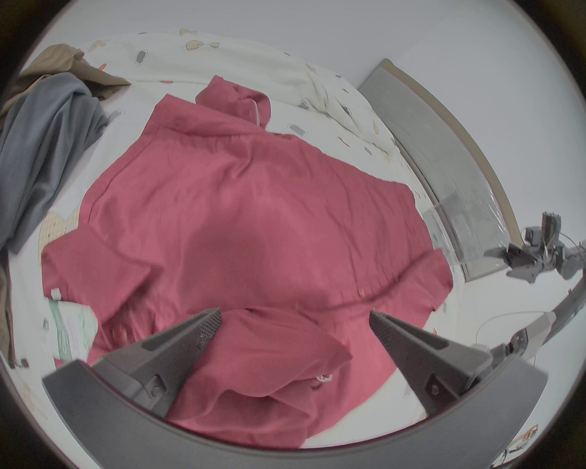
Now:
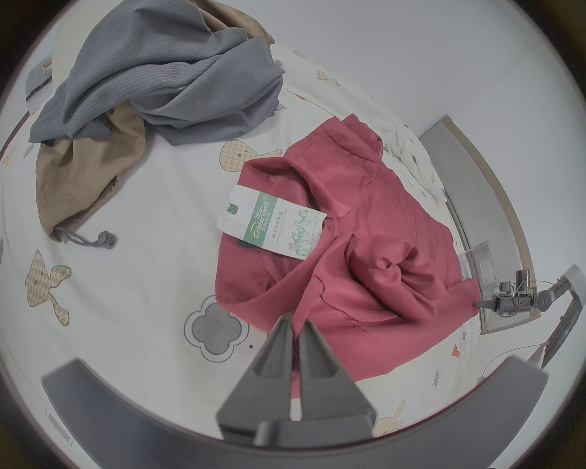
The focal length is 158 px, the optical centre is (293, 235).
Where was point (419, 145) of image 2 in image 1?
[356, 94]
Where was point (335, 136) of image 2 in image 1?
[172, 123]
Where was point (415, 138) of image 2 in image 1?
[350, 88]
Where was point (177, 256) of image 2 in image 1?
out of view
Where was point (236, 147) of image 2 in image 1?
[48, 224]
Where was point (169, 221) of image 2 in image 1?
out of view
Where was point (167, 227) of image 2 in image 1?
out of view
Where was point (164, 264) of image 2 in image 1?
out of view
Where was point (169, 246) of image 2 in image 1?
out of view
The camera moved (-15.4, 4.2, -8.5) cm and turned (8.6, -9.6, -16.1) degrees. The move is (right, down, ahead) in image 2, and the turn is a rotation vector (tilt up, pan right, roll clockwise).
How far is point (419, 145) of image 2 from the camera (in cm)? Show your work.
Match in image 1: (356, 94)
Lens distortion: too large to triangulate
Depth by eye: about 67.6 cm
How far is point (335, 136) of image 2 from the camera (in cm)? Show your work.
Match in image 1: (172, 123)
Lens distortion: too large to triangulate
Depth by eye: about 25.6 cm
